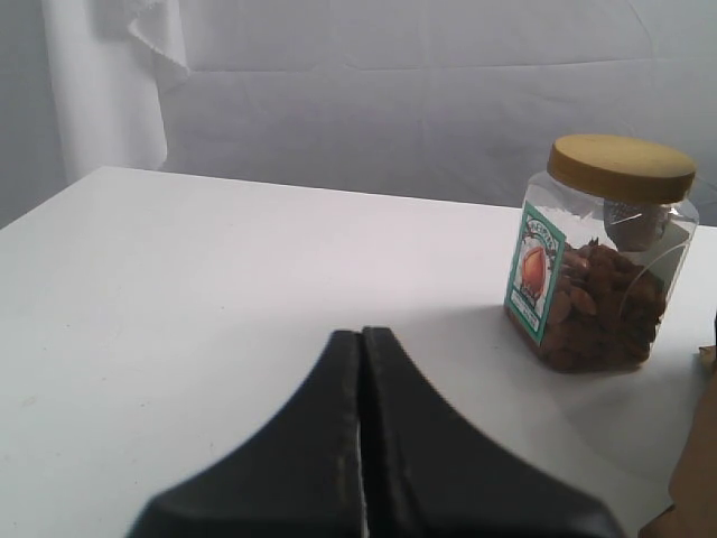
Input: Give me the range from the camera to the nut jar near [599, 252].
Output: roughly 35.0 cm
Input: Give me the range from the camera to pixel [52, 126].
Output: roughly 84.7 cm
Input: Give me the range from the camera to pixel [457, 48].
Output: roughly 77.8 cm
Input: Give me the range from the camera to pixel [104, 299].
Output: roughly 46.1 cm
Input: Give me the range from the camera to pixel [667, 352].
Output: roughly 42.6 cm
Input: Give me the range from the camera to pixel [278, 93].
Output: roughly 83.9 cm
